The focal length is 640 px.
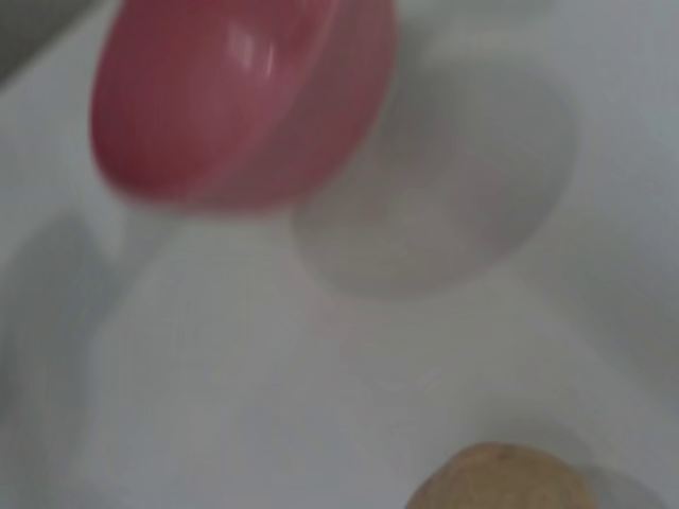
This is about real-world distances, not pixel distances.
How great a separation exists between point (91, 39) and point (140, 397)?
336 mm

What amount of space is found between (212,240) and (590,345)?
207 mm

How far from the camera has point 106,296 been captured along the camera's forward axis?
374mm

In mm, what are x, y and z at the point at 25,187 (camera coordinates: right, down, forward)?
(-229, -49, 464)

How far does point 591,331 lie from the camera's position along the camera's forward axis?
251mm

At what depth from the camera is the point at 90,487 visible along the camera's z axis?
313 mm

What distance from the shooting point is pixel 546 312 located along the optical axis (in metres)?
0.263

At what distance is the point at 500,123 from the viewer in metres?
0.318

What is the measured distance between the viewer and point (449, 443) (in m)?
0.253

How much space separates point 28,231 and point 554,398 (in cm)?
35.7

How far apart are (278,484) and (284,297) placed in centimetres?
9.0

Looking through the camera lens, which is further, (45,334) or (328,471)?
(45,334)

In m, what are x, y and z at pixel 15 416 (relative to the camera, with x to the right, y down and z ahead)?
(-0.183, 0.088, 0.358)

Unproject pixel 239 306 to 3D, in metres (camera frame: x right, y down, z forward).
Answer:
(-0.055, 0.026, 0.330)

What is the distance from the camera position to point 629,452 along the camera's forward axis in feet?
0.742

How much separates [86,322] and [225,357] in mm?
104

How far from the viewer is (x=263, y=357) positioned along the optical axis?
30.9 centimetres

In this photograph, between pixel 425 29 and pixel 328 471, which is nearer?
pixel 328 471

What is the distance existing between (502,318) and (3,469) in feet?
0.887

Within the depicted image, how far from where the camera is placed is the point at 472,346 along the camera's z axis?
268 mm

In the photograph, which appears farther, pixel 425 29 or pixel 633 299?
pixel 425 29
